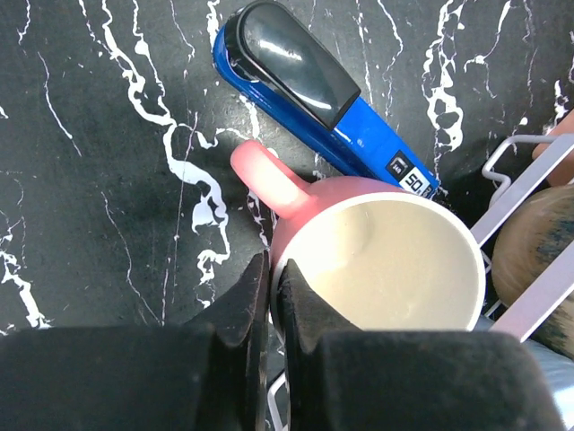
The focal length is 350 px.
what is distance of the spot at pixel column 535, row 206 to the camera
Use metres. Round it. approx. 0.19 metres
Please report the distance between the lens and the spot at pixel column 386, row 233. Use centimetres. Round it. approx. 17 centimetres
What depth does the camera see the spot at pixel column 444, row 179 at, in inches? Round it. approx. 10 inches
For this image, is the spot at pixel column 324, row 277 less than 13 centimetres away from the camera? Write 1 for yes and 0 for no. 0
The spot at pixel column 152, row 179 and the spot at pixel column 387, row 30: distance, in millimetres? approx. 169 millimetres
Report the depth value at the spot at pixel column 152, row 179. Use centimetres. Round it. approx. 21 centimetres
